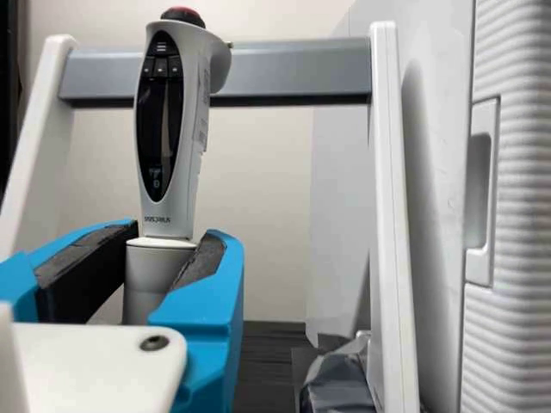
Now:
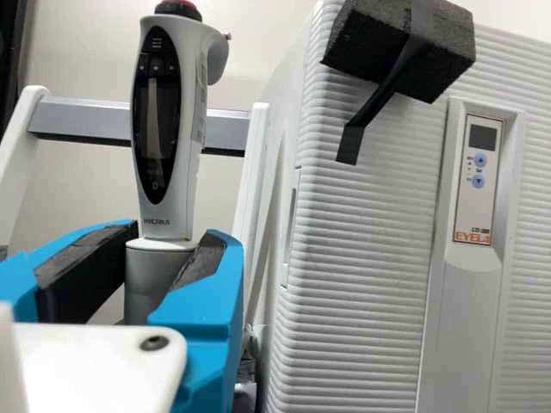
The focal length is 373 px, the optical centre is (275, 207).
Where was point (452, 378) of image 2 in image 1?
out of view
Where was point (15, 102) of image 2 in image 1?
[19, 93]
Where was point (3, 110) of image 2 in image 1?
[7, 102]
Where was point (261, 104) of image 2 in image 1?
[384, 23]
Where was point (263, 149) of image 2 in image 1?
[398, 86]
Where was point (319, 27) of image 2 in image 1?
out of view
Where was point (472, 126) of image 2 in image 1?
out of view
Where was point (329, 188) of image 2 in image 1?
out of view
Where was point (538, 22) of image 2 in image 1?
out of view
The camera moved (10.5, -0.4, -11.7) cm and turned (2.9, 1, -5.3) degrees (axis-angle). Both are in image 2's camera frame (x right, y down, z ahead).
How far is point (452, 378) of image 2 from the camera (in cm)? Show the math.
Match in image 1: out of view, so can't triangulate
Depth ≈ 34.2 cm
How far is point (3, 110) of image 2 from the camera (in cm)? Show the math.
Match in image 1: (7, 102)
Lens distortion: too large to triangulate
Depth ≈ 112.1 cm
